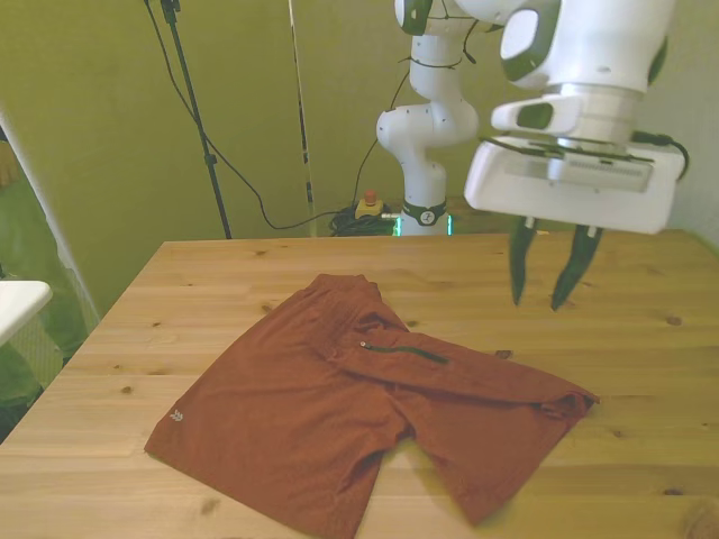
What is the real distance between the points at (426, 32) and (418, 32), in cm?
1.5
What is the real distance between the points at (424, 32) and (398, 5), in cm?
6.4
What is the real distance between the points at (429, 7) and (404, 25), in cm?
5.3
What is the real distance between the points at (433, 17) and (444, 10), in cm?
2.1
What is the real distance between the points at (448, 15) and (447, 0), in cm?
2.8
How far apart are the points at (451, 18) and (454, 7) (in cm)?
1.9
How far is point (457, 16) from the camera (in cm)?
76.0
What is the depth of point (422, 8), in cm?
74.4
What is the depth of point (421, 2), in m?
0.738
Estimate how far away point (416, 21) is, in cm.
76.5
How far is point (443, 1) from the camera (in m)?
0.737
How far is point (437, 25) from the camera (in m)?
0.773
